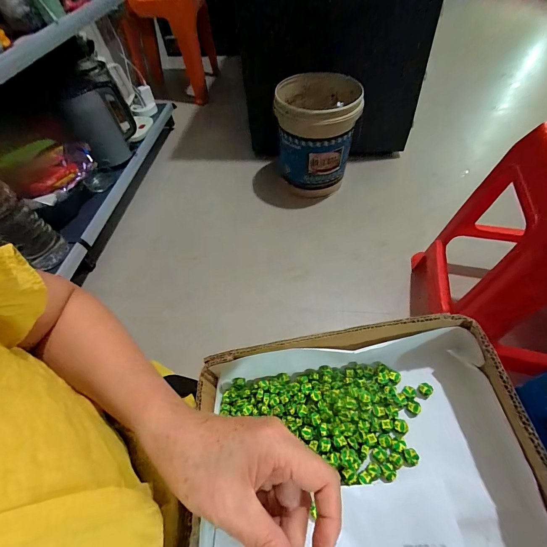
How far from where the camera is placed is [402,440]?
274 mm

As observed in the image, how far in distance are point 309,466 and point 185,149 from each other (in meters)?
1.42

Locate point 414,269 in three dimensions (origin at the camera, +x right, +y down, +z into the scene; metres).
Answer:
(0.428, -0.013, 0.883)

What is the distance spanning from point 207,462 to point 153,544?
0.06m

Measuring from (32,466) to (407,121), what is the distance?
131.5 centimetres

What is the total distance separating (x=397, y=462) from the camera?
0.27m

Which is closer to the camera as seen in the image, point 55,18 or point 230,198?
point 55,18

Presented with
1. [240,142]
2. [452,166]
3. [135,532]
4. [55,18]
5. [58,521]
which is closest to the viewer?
[58,521]

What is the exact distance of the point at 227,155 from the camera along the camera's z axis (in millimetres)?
1321

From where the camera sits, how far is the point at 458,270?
869mm

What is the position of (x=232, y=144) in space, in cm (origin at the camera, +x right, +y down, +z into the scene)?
(-18.2, -57.1, 128.5)

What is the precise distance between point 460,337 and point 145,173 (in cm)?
111.4

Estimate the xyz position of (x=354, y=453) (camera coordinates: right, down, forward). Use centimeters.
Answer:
(7.6, 16.8, 27.2)

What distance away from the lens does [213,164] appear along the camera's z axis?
1.24 m

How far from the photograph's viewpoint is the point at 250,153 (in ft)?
4.26

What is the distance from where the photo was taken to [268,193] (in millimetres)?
1116

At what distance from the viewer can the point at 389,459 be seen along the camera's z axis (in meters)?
0.27

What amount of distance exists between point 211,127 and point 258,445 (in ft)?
4.41

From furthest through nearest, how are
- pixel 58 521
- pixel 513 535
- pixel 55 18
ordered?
pixel 55 18 → pixel 513 535 → pixel 58 521

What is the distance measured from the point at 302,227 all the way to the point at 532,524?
91.5 centimetres

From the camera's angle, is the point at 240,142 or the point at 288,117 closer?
the point at 288,117

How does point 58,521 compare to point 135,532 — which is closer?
point 58,521

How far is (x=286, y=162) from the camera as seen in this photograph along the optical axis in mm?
1010
